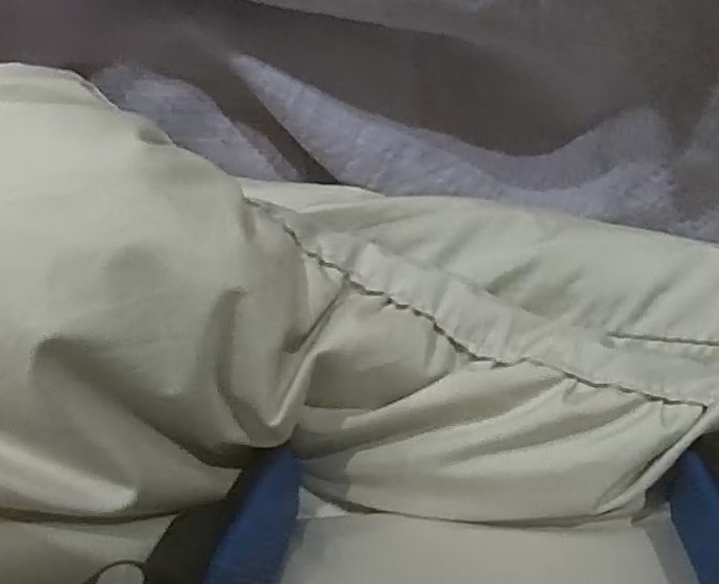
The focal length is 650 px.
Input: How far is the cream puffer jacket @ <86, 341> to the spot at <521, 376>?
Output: 0.067 m
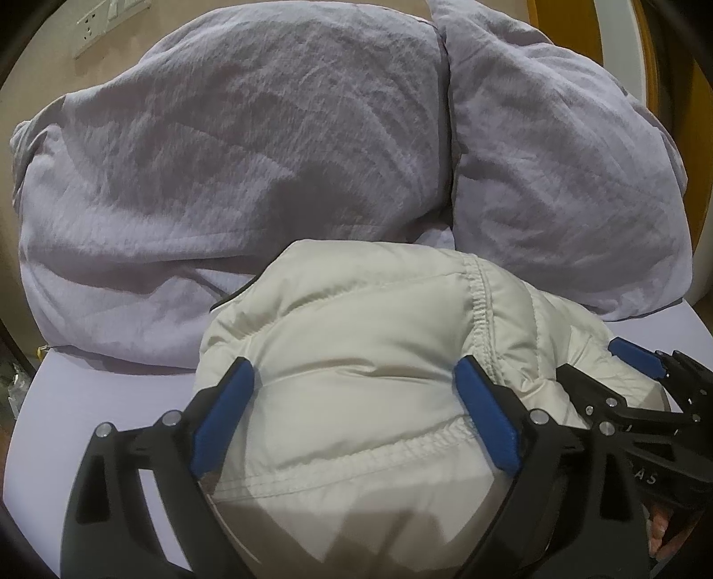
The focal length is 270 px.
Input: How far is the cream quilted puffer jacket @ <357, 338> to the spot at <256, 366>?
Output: 0.047 m
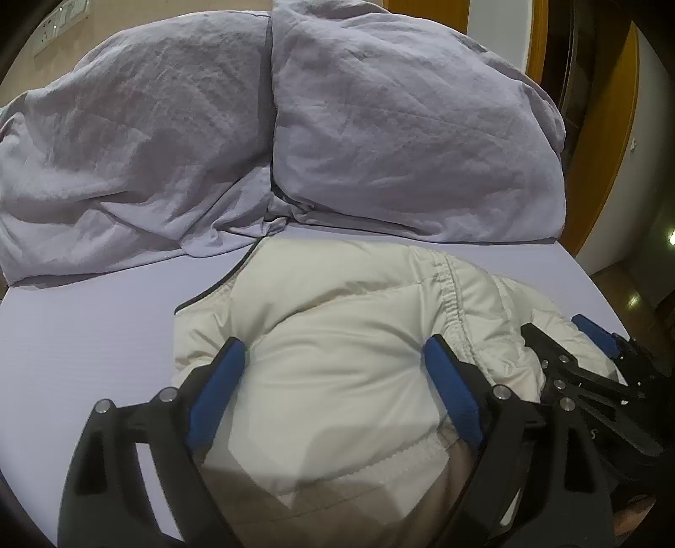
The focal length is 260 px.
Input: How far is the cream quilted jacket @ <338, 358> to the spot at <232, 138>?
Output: 0.280 m
